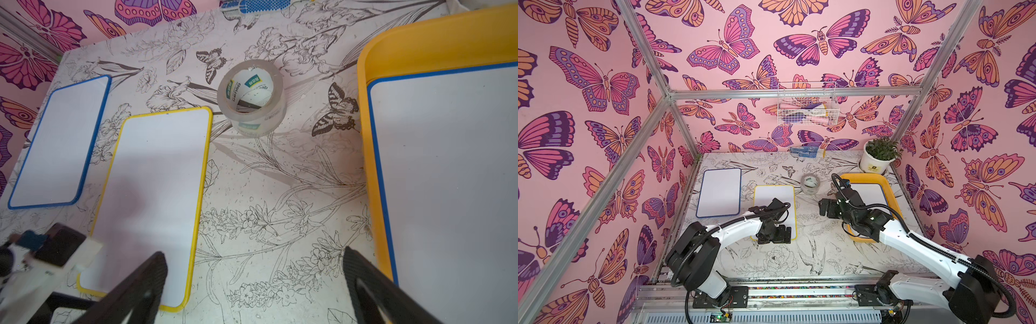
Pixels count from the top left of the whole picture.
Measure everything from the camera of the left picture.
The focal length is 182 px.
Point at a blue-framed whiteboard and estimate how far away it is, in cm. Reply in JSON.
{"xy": [61, 140], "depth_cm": 43.3}
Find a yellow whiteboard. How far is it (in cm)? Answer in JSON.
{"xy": [156, 182], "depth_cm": 32.3}
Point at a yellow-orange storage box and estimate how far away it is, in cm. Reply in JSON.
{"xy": [420, 42], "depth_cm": 21.5}
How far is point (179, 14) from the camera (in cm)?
46.4
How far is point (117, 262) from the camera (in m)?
0.30
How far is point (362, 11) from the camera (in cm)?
31.7
